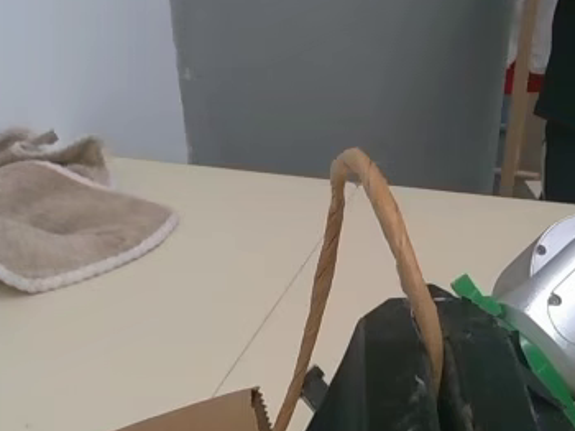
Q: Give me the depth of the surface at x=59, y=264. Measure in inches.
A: 22.9 inches.
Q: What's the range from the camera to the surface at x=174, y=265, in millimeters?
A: 574 millimeters.
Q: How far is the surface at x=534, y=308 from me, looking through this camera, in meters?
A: 0.220 meters.
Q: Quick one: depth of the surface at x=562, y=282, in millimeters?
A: 224 millimeters.
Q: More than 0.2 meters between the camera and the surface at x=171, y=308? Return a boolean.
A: True
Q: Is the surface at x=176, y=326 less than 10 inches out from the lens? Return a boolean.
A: False
